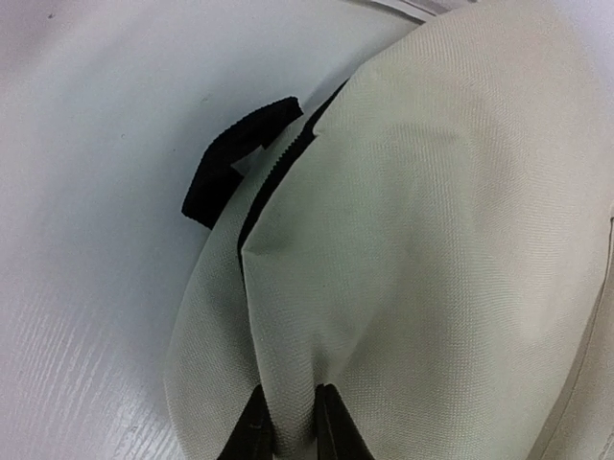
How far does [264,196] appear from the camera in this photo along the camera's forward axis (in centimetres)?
12.4

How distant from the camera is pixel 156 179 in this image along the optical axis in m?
0.128

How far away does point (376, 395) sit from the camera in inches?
4.53

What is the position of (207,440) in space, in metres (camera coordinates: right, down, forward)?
(-0.035, 0.079, 0.104)

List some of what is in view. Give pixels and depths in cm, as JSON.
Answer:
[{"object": "cream fabric", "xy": [291, 422], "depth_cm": 7.4}]

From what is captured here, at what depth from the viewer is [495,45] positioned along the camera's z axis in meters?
0.144

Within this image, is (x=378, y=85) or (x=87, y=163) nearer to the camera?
(x=87, y=163)

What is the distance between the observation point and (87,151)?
0.120m

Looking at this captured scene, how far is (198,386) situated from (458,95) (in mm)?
174

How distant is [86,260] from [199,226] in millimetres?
50

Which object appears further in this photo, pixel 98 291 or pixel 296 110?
pixel 296 110

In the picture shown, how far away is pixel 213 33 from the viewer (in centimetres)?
14.3

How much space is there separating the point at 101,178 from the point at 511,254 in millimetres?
188

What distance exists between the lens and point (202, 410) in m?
0.106

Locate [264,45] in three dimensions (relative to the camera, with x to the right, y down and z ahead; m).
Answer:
(-0.018, -0.095, 0.150)

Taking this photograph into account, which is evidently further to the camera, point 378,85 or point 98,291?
point 378,85

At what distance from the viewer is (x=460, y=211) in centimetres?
13.2

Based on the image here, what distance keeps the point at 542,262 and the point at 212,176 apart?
16.8 cm
